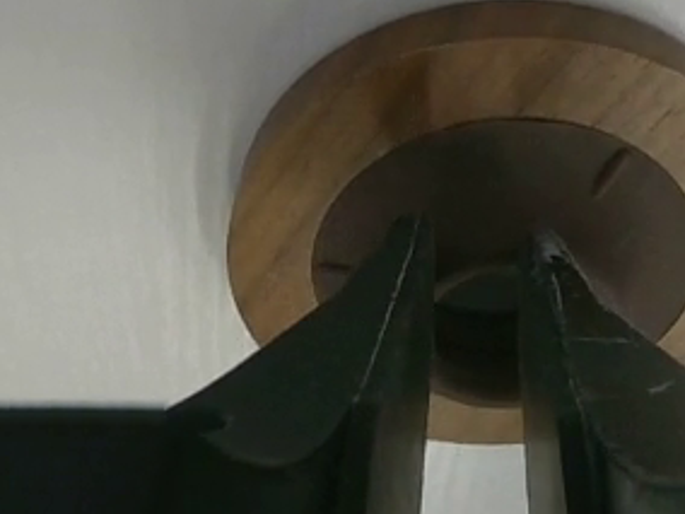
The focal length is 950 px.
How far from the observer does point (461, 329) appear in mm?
175

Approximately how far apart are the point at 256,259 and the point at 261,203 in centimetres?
1.2

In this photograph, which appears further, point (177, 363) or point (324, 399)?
point (177, 363)

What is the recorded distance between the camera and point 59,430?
3.6 centimetres

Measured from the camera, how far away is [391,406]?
85 millimetres

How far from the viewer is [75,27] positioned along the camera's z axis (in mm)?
154

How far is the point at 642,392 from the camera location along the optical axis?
82 mm

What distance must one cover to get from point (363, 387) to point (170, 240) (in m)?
0.106

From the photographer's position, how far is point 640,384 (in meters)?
0.084

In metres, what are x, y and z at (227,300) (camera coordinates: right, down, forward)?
(-0.022, 0.008, 0.196)

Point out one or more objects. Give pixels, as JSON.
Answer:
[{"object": "brown wooden ring", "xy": [502, 182]}]

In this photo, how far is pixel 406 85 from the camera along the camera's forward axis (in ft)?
0.474

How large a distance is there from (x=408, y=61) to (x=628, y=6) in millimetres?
37

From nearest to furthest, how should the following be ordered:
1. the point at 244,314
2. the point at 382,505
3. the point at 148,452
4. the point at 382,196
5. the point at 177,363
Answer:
the point at 148,452 → the point at 382,505 → the point at 382,196 → the point at 244,314 → the point at 177,363

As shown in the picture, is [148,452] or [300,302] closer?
[148,452]

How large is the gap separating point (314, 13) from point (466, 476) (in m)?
0.130

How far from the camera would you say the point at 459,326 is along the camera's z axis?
6.90 inches

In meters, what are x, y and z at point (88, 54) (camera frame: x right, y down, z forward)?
(-0.041, -0.033, 0.158)
